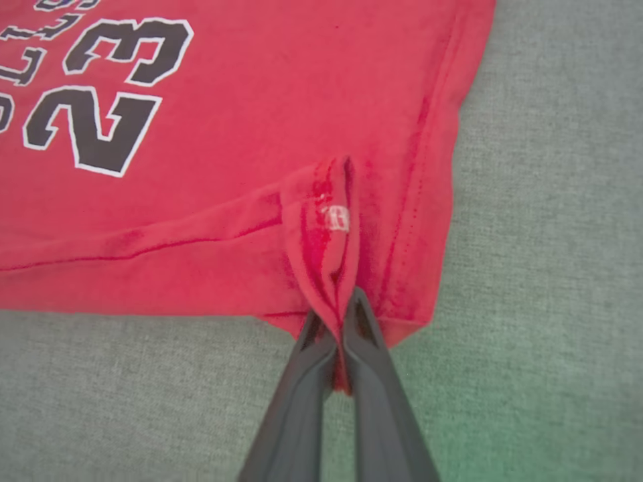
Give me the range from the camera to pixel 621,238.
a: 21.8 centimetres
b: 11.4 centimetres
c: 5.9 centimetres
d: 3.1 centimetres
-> b
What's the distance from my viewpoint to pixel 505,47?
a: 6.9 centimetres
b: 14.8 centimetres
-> b
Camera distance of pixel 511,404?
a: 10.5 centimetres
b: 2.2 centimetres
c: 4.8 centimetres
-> a
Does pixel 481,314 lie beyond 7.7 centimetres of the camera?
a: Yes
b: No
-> a
